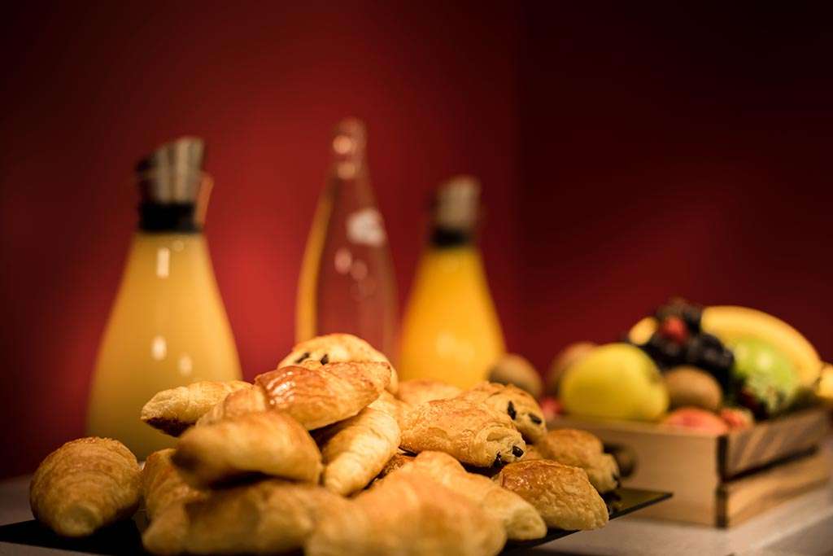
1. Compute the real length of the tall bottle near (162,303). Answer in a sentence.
It measures roughly 23.1 cm.
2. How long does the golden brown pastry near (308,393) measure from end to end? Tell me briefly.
Around 10.6 cm long.
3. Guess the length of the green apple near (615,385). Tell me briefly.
close to 7.9 cm
